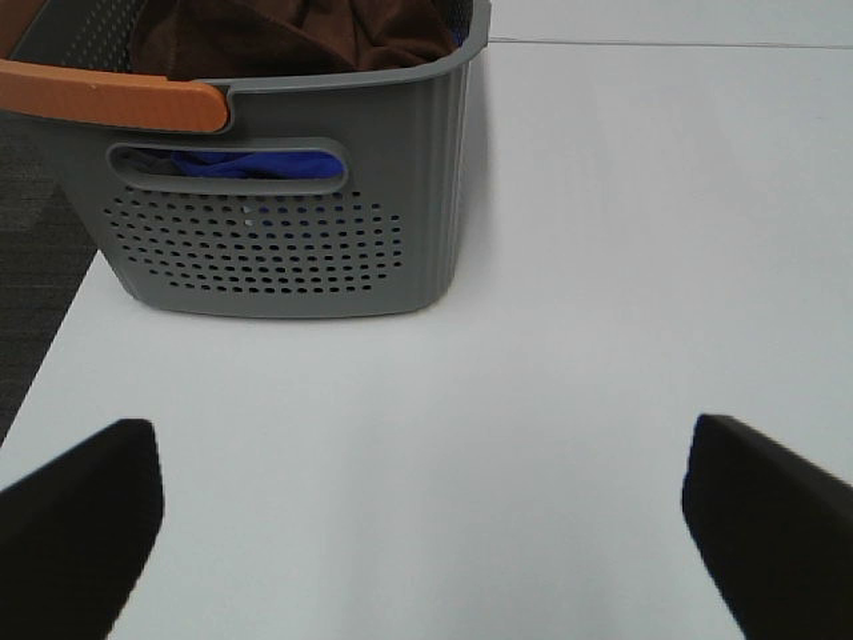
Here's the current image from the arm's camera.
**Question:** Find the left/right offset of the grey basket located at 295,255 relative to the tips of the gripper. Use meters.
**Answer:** left: 0.073 meters

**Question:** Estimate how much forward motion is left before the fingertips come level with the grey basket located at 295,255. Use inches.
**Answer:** around 10.9 inches

